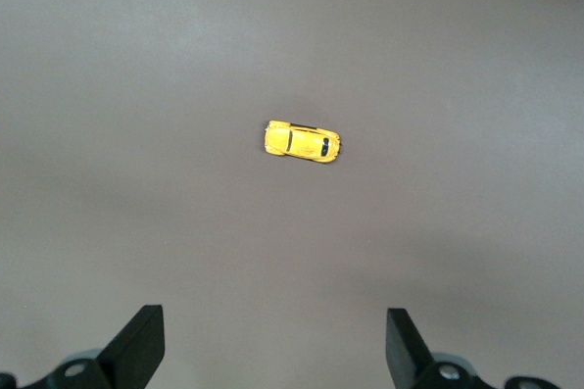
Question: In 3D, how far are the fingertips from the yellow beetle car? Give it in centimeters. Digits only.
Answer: 37.7

